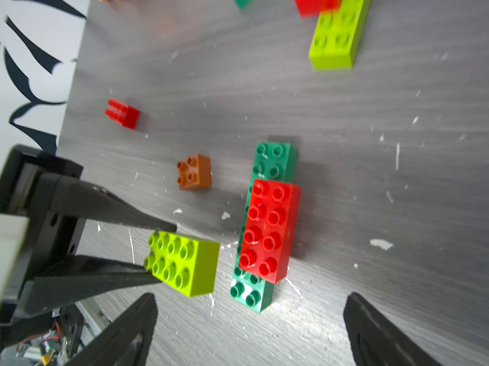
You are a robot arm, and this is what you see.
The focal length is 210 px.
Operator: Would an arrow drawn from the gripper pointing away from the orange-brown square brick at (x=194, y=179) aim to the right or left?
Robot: right
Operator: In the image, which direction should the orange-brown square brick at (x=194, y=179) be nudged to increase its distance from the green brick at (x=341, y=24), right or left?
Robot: left
